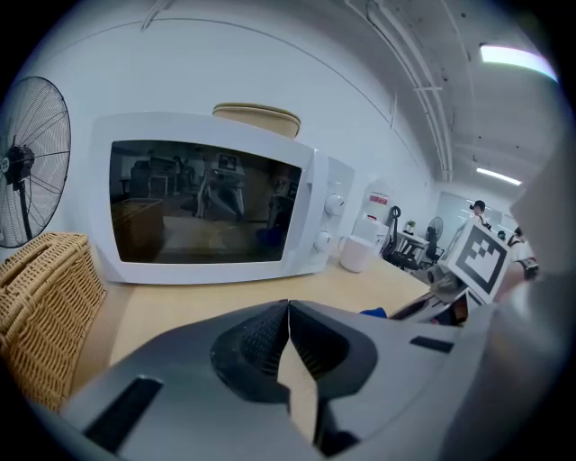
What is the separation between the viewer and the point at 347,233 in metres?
1.486

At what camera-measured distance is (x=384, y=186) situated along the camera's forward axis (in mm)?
1238

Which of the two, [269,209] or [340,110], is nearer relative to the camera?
[269,209]

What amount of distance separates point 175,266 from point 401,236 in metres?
2.951

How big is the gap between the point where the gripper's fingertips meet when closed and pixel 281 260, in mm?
143

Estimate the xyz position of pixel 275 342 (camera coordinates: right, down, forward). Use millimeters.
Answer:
(-8, 76, 79)

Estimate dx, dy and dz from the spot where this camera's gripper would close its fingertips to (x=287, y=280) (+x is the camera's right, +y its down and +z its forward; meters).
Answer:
(-0.007, 0.052, 0.177)

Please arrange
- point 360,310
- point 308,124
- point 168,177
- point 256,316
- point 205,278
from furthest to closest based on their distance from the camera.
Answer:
point 308,124, point 360,310, point 205,278, point 168,177, point 256,316

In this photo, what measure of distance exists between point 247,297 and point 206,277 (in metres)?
0.076

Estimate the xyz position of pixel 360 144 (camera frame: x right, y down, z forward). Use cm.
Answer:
(72.5, -86.8, 111.9)

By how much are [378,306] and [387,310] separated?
24mm

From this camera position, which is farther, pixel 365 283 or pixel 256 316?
pixel 365 283

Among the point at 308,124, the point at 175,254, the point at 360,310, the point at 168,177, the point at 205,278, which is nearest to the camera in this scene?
the point at 168,177

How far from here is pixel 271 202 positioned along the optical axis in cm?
20.4

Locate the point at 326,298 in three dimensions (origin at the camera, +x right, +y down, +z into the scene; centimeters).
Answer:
(7.9, 13.4, 25.4)

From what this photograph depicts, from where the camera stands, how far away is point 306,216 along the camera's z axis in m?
0.214

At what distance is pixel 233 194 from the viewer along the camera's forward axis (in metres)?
0.176

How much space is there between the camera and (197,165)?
14.1 cm

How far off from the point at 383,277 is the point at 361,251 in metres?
0.148

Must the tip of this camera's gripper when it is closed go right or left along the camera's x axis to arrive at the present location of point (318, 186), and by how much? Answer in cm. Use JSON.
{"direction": "right", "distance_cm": 4.1}

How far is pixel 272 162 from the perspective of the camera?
180 mm

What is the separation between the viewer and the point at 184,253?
0.563 feet

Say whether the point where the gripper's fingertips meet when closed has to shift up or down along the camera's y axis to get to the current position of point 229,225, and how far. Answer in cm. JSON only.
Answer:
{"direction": "up", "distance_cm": 6.3}

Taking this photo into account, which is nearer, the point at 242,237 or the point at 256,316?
the point at 256,316

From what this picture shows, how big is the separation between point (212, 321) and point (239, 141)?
0.619 ft

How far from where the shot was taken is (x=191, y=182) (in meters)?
0.146

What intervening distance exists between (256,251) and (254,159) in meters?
0.142
